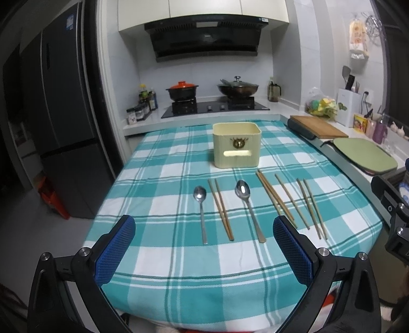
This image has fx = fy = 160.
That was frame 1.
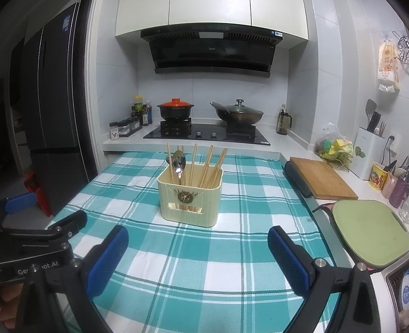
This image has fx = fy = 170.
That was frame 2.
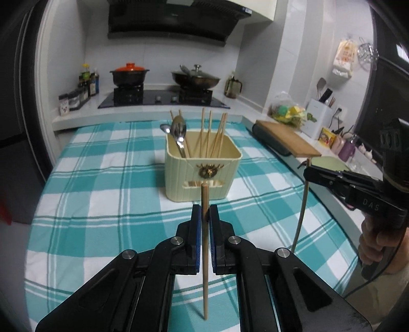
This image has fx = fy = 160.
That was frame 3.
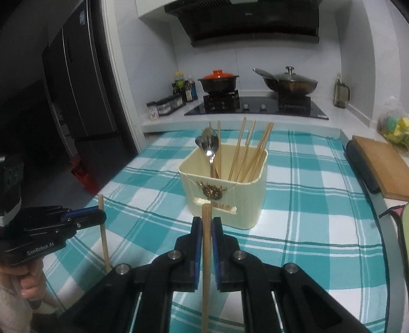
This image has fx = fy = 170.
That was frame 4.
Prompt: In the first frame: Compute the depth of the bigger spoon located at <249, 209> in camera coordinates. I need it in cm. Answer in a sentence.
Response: The depth at the bigger spoon located at <249, 209> is 40 cm.

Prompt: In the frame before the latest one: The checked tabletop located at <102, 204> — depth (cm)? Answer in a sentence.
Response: The distance from the camera to the checked tabletop located at <102, 204> comes out to 31 cm.

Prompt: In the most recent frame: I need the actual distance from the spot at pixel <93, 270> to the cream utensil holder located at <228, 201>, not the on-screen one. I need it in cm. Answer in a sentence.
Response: Between the spot at pixel <93, 270> and the cream utensil holder located at <228, 201>, the distance is 34 cm.

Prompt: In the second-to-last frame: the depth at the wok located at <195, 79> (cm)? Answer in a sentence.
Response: From where the picture was taken, the wok located at <195, 79> is about 79 cm away.

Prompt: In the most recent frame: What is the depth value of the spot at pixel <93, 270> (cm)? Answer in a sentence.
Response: Relative to the camera, the spot at pixel <93, 270> sits at a depth of 26 cm.

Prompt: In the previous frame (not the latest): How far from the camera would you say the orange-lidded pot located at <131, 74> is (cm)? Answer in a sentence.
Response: The orange-lidded pot located at <131, 74> appears at a camera distance of 69 cm.

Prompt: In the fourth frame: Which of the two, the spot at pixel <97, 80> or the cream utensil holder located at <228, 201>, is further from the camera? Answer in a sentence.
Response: Out of the spot at pixel <97, 80> and the cream utensil holder located at <228, 201>, the one further from the camera is the spot at pixel <97, 80>.

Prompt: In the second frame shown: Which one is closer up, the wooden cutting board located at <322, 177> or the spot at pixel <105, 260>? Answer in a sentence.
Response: Between the wooden cutting board located at <322, 177> and the spot at pixel <105, 260>, the lens is nearest to the spot at pixel <105, 260>.

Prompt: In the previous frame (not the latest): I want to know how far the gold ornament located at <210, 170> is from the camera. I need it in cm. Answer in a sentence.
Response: The distance from the camera to the gold ornament located at <210, 170> is 32 cm.

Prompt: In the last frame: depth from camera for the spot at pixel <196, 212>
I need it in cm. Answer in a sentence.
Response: The spot at pixel <196, 212> is at a depth of 36 cm.

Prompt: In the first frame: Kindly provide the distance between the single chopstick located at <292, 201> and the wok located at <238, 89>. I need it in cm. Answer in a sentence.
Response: The distance from the single chopstick located at <292, 201> to the wok located at <238, 89> is 89 cm.

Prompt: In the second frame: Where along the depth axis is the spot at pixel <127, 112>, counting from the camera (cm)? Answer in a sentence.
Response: The spot at pixel <127, 112> sits 118 cm from the camera.

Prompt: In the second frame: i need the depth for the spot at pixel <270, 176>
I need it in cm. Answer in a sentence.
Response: The range from the camera to the spot at pixel <270, 176> is 70 cm.

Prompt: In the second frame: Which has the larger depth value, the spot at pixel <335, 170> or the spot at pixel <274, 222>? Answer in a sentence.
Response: Of the spot at pixel <335, 170> and the spot at pixel <274, 222>, the more distant from the viewpoint is the spot at pixel <335, 170>.

